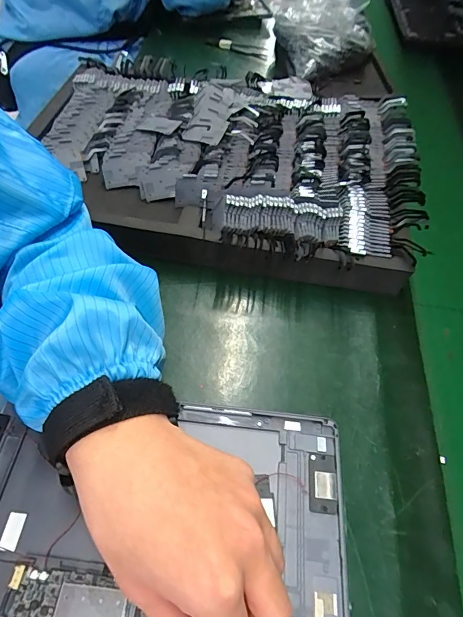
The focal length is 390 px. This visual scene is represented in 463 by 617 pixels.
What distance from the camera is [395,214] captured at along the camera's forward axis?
39.1 centimetres

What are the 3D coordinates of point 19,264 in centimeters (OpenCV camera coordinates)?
(-13.8, -2.8, 25.2)

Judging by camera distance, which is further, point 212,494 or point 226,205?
point 226,205

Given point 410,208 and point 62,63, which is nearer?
point 410,208

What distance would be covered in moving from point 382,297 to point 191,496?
0.284m

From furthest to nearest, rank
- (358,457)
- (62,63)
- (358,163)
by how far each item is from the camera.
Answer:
(62,63) > (358,163) > (358,457)

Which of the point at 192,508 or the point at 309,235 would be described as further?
the point at 309,235

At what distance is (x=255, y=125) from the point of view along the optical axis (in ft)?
1.523

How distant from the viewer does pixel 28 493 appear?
25.4cm

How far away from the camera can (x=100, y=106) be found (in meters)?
0.481

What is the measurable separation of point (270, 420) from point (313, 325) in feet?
0.386

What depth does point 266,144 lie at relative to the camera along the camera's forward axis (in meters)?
0.451

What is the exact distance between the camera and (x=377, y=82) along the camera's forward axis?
0.615 meters

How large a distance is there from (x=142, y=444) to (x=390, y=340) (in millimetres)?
259

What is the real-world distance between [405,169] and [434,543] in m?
0.357

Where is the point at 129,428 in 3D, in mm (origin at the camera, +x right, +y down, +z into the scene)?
(-50, 59, 192)

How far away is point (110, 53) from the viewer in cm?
72.9

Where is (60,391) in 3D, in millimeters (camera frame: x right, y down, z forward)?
(-87, 43, 199)

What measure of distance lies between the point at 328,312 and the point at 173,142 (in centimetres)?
25.5

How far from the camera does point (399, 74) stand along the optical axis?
0.852 m

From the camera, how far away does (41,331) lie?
0.219 meters

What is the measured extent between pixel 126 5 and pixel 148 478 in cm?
81.8

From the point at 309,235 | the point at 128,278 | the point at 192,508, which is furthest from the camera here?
the point at 309,235
